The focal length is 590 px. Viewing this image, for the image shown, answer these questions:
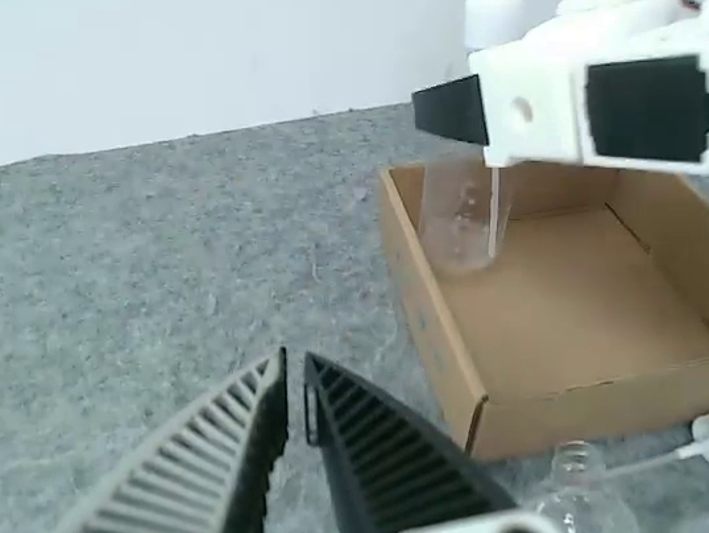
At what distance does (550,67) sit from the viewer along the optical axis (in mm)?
178

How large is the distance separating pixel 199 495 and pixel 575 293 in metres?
0.342

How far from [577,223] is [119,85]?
0.434 meters

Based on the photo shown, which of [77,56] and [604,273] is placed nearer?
[604,273]

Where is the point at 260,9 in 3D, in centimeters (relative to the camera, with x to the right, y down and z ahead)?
(-8.7, -23.6, 54.9)

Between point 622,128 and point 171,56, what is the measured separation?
494mm

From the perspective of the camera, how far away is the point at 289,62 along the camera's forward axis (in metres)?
0.586

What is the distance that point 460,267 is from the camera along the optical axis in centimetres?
39.0

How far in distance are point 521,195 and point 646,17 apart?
0.790 feet

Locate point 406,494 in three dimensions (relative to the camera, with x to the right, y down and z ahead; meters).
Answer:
(0.008, 0.034, 0.089)

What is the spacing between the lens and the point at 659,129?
0.513ft

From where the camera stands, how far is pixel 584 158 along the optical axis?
17.9 centimetres

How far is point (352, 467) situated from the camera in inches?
3.80

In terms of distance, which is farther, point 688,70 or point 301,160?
point 301,160

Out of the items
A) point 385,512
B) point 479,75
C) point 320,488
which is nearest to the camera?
point 385,512

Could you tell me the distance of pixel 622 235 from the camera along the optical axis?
1.378 ft

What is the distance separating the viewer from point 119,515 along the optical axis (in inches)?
3.25
